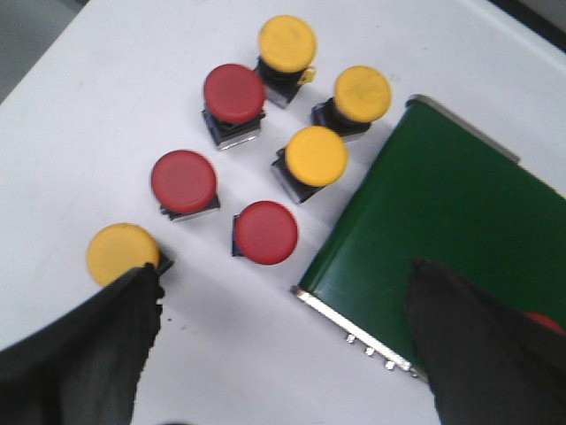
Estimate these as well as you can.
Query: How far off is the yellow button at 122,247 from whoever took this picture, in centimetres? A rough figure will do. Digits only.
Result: 24
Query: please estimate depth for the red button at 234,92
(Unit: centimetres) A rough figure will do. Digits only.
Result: 26
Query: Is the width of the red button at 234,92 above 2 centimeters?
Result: yes
